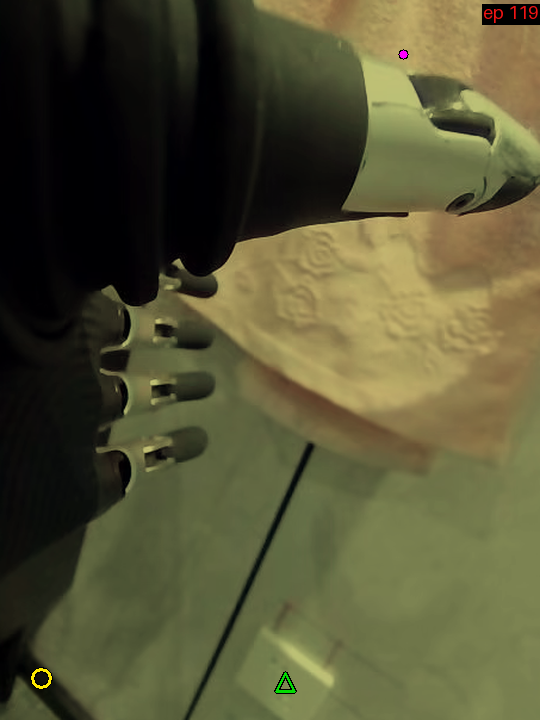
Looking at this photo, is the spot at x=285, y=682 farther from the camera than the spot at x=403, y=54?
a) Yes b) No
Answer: a
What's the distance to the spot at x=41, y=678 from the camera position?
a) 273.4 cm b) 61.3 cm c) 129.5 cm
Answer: b
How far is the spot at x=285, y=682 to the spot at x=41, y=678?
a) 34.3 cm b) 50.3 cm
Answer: b
